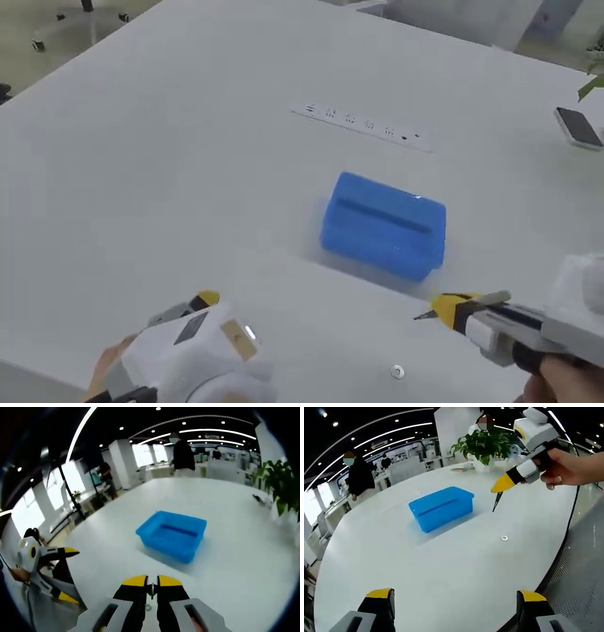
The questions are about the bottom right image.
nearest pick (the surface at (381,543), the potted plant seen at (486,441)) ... The surface at (381,543).
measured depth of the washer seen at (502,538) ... 0.246 m.
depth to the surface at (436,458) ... 2.757 m.
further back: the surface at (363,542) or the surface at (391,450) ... The surface at (391,450).
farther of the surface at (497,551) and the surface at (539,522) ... The surface at (539,522).
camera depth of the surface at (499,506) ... 0.356 m.
